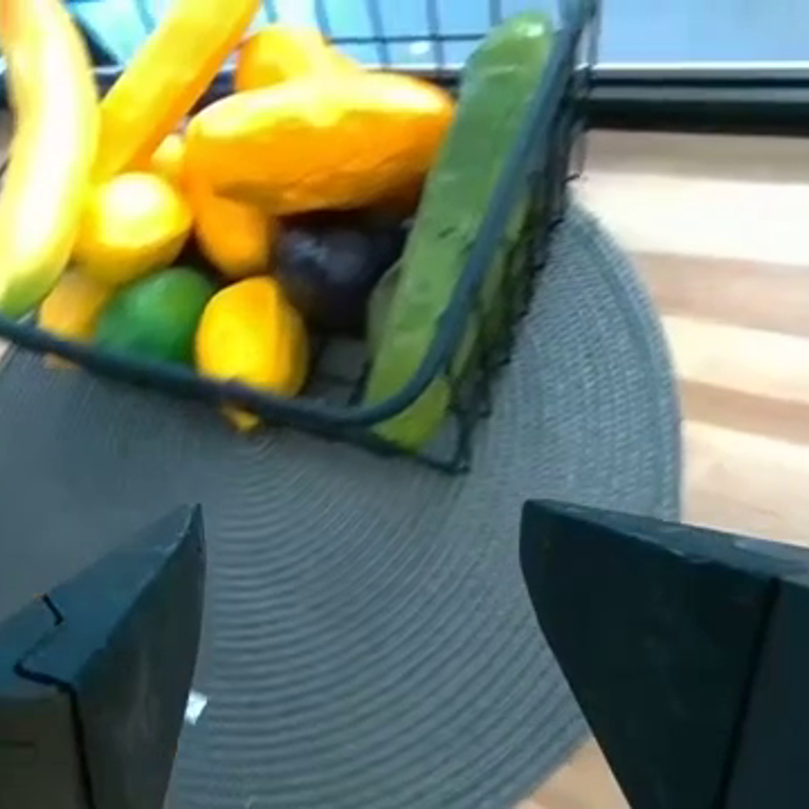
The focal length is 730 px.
Measuring distance in pixels from the image's bottom edge, which of the cucumber or the eggplant is closer?
1. the cucumber
2. the eggplant
2
Cropping slivers off the image's lower edge, which object is lost sooner, the eggplant or the cucumber?
1. the cucumber
2. the eggplant
2
Turn the picture a quarter turn clockwise: would the cucumber be above or below the eggplant?
1. below
2. above
1
If the image were rotated by 180 degrees, would the eggplant lie to the left or right of the cucumber?
1. right
2. left
1
